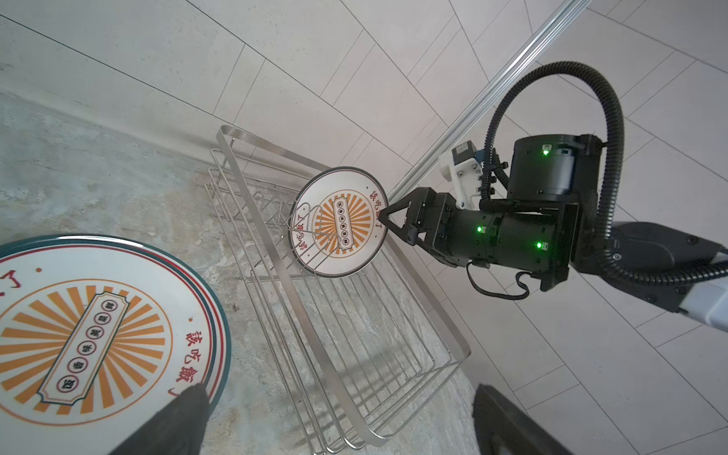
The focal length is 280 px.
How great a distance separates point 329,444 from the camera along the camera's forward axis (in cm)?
30.2

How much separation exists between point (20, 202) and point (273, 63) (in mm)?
368

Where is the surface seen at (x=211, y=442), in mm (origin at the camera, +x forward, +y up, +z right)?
(228, -176, -134)

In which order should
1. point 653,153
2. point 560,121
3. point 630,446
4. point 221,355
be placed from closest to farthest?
point 221,355
point 630,446
point 653,153
point 560,121

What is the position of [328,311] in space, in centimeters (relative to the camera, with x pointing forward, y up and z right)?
(45.3, -13.0, -6.1)

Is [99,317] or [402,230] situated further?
[402,230]

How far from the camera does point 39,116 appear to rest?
0.31 metres

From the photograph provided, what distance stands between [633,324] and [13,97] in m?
1.03

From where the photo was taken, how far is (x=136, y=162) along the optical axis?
0.38 meters

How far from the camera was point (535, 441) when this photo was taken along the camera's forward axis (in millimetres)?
71

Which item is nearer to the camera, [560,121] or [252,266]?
[252,266]

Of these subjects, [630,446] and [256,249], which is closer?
[256,249]

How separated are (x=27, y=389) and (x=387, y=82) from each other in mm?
649

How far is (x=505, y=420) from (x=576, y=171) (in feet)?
0.90

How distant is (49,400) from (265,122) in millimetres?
470

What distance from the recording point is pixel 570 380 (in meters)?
0.60

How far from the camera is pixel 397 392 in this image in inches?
17.28

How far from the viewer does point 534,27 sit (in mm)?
716

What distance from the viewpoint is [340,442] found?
316 millimetres

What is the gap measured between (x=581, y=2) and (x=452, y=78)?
0.31 m

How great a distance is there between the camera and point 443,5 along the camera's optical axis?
1.826 ft

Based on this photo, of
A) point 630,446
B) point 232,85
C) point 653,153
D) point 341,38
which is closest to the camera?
point 232,85

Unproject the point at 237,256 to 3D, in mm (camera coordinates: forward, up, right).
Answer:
(391, -39, -185)
